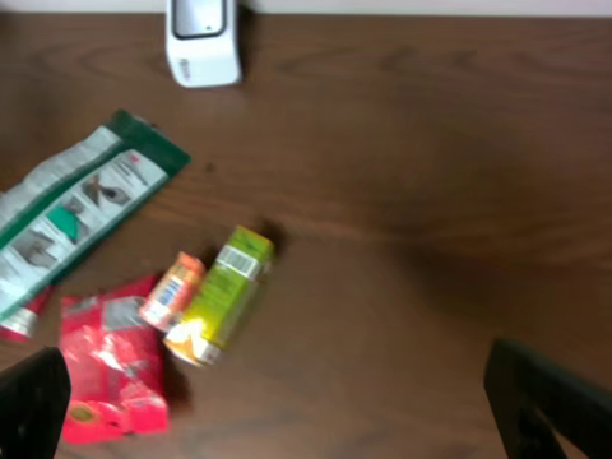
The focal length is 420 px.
(1) What lateral offset do the fingertips have to make up to be aligned with the yellow-green packet near (198,337)? No need to be exact.
Solution: Left: 64 mm.
(2) How far from the camera would you say the orange packet near (172,295) is? No need to be exact.
Solution: About 388 mm.
(3) What's the distance between the gripper's fingertips and the barcode near (235,259)? No need to be exact.
Solution: About 298 mm.
(4) Please estimate how far the yellow-green packet near (198,337) lies ahead of the gripper tips along its pointing axis. No need to be exact.
Solution: About 218 mm.
(5) Looking at the image, does the orange packet near (172,295) sit to the right of the end effector? True or false?
Solution: False.
